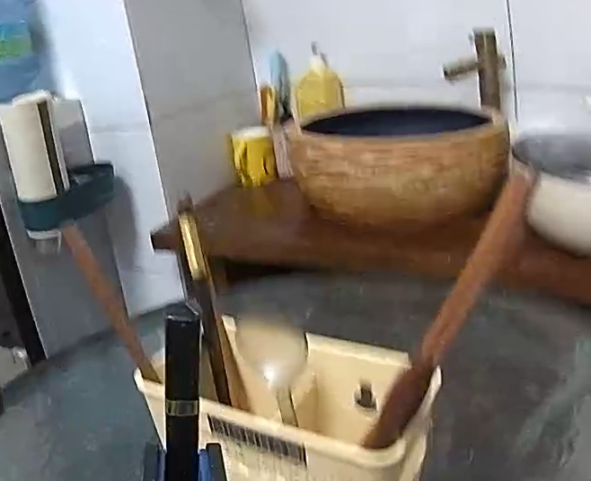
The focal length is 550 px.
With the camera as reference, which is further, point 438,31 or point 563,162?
point 438,31

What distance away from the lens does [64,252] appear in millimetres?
980

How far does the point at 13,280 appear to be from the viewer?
88.3cm

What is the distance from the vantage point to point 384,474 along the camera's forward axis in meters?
0.212

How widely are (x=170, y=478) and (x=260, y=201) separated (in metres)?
0.961

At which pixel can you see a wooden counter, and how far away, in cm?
[269,232], 90.3 cm

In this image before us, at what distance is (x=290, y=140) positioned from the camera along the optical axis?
893 millimetres

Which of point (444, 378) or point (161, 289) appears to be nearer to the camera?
point (444, 378)

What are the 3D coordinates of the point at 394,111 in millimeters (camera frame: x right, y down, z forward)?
(204, -259, 1079)

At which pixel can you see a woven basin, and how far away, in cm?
(399,164), 77.6 cm

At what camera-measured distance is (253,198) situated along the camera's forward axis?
1.091 metres

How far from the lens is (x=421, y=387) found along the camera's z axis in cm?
19.8

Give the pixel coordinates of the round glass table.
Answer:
(583, 457)

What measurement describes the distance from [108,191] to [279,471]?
0.820 m

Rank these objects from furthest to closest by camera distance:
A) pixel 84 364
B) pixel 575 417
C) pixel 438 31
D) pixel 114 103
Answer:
pixel 438 31 → pixel 114 103 → pixel 84 364 → pixel 575 417

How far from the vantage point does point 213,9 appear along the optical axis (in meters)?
1.117

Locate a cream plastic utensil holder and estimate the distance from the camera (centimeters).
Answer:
(322,448), 21.9 centimeters

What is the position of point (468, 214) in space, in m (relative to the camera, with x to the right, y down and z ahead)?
(0.281, -0.047, 0.865)

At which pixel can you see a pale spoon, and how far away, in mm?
(273, 358), 264 mm

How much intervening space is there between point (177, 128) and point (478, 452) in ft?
2.695

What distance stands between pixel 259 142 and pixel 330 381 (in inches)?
35.81

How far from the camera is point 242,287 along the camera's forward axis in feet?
2.394
